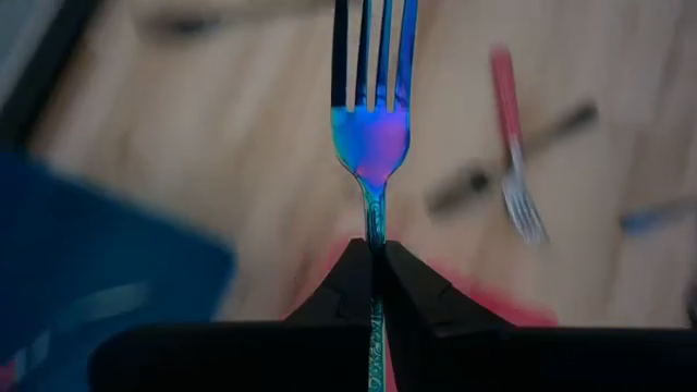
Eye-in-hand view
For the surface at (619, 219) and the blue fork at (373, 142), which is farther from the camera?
the surface at (619, 219)
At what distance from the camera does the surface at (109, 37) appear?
0.296 m
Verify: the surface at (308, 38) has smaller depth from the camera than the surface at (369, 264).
no
